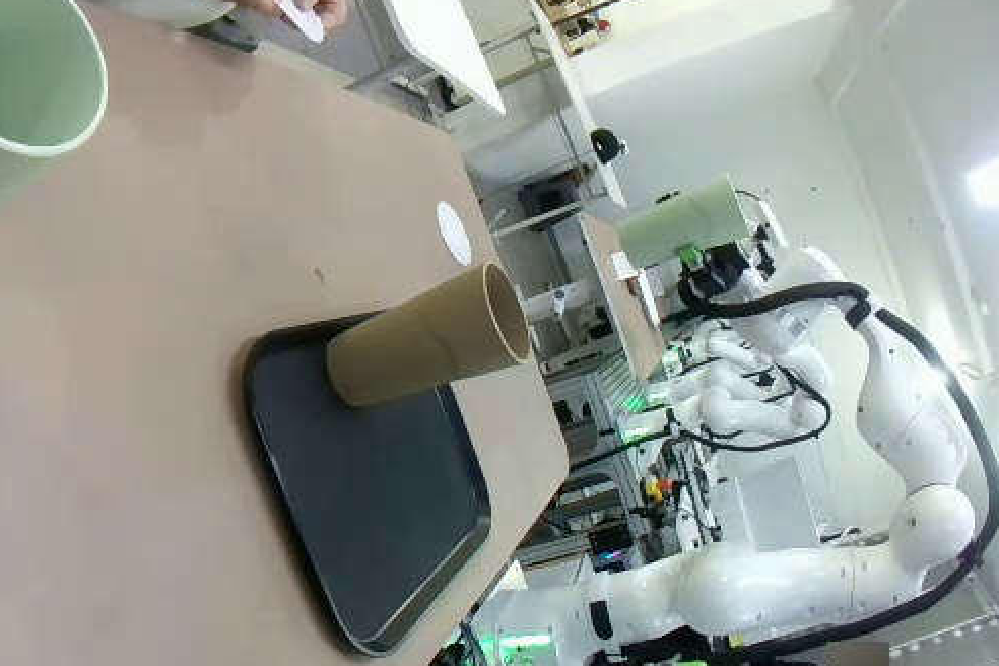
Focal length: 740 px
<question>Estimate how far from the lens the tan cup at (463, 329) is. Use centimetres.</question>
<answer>Depth: 54.9 centimetres.</answer>
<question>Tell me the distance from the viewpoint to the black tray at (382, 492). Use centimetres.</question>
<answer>I'd estimate 63.9 centimetres.</answer>
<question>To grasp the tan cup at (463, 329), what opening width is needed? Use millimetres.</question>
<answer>Roughly 71 millimetres.</answer>
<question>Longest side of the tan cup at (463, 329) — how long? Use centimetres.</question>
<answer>Looks like 16.9 centimetres.</answer>
